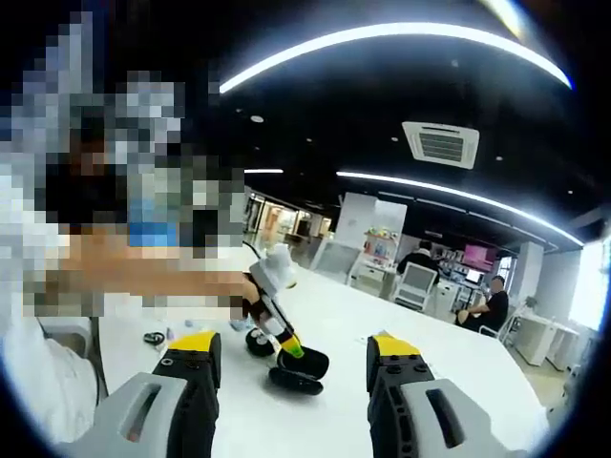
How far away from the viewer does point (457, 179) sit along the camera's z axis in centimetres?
249.9

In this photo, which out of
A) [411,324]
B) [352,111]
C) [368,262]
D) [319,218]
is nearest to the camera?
[411,324]

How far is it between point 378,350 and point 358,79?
88.99 inches

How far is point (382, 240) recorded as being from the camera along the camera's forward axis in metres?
3.86

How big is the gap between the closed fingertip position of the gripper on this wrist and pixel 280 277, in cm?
20.2

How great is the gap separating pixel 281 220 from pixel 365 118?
3.21m

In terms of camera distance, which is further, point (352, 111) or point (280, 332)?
point (352, 111)

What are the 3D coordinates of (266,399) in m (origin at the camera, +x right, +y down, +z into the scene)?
(-0.047, 0.244, 0.240)

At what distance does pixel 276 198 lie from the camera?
16.007 feet

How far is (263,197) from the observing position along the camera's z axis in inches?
191.05

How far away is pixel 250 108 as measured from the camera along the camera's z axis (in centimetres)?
253.3

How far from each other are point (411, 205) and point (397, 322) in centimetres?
490.8

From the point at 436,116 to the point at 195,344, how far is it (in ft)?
8.24

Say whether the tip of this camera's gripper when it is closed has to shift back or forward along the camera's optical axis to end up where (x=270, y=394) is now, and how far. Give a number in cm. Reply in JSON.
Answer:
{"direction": "forward", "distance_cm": 12.5}

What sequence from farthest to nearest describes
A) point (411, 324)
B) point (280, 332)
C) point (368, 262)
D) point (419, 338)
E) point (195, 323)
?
1. point (368, 262)
2. point (411, 324)
3. point (419, 338)
4. point (195, 323)
5. point (280, 332)

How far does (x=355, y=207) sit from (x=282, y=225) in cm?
192.0

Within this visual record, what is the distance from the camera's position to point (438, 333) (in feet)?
2.08

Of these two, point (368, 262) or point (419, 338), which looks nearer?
point (419, 338)

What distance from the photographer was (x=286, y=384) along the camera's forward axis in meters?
0.27

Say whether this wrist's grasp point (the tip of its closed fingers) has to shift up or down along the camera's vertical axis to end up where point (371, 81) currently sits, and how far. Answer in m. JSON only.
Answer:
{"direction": "up", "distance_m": 1.644}

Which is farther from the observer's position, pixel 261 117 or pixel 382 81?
pixel 261 117

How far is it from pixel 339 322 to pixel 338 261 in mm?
1144

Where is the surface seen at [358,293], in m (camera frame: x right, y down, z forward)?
(0.344, 0.291, 1.073)

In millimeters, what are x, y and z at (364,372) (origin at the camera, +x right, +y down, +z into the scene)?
(148, 289, 360)

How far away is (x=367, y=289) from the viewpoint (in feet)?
9.52

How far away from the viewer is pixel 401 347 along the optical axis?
84 millimetres

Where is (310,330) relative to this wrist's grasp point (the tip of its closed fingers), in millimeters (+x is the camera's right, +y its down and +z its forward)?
(26, 191, 393)
